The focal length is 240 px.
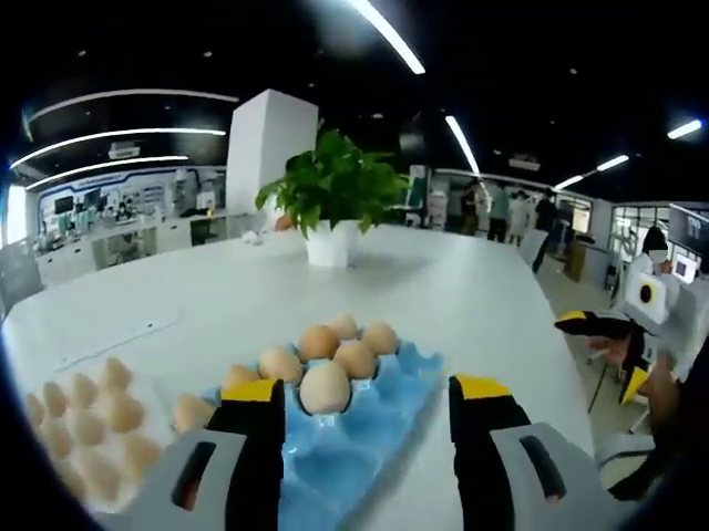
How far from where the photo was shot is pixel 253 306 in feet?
1.247

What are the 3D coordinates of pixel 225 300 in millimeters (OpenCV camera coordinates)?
(-260, 57, 391)

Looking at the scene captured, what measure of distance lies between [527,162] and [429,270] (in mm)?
6152

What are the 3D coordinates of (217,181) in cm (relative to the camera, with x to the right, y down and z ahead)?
(-371.7, -228.6, 491.2)

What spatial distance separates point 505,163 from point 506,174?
0.307m

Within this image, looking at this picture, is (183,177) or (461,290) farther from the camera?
(183,177)

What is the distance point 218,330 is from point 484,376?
372 mm

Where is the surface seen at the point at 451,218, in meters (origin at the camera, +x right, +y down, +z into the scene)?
(2.491, -1.457, 6.117)

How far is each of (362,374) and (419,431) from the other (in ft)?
0.255

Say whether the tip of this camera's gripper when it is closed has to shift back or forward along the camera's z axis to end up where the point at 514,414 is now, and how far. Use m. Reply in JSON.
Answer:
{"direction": "back", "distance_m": 0.062}

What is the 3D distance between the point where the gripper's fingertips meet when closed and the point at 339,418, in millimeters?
62

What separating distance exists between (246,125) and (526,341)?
12.727 feet

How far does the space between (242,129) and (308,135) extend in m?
1.079

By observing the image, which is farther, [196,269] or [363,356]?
[196,269]

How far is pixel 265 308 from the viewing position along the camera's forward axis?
38.0 cm

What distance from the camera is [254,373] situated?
165 millimetres

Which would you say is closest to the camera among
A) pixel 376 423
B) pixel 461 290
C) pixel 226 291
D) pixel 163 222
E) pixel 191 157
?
pixel 376 423

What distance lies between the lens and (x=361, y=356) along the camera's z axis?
0.665ft

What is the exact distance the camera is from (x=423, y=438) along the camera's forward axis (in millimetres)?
164

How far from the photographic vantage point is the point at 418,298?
0.466 meters

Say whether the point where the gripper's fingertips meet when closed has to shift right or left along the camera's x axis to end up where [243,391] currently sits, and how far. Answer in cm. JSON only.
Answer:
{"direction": "left", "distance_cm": 5.0}

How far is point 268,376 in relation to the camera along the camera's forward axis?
172mm

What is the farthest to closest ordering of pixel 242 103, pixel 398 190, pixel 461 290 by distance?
pixel 242 103 > pixel 398 190 > pixel 461 290

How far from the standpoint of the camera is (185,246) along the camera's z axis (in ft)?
6.611

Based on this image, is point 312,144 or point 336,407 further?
point 312,144

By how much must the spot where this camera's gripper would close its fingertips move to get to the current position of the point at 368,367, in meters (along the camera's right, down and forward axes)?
(0.008, 0.037, 0.076)

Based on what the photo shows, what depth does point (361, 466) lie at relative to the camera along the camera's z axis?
0.374ft
